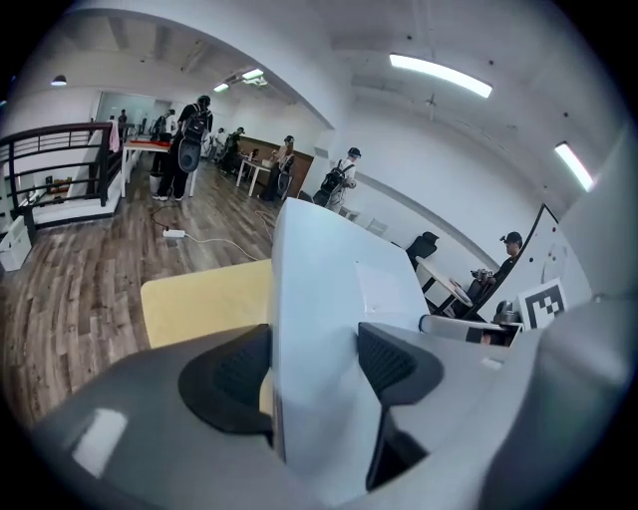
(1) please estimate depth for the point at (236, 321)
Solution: 26.4 cm.
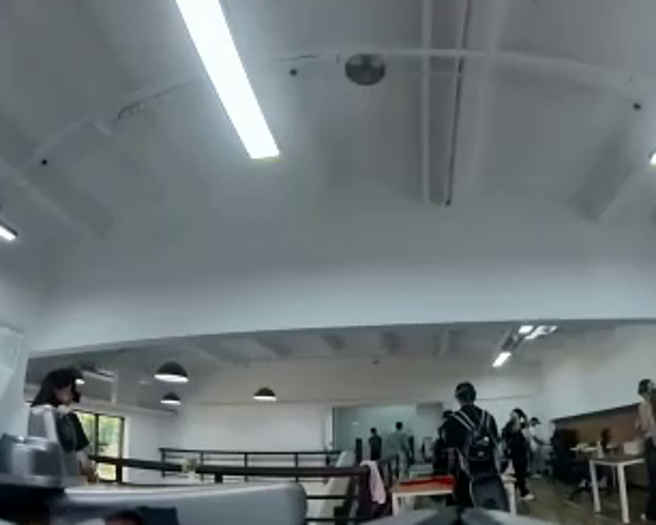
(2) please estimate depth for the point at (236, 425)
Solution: 666.1 cm.
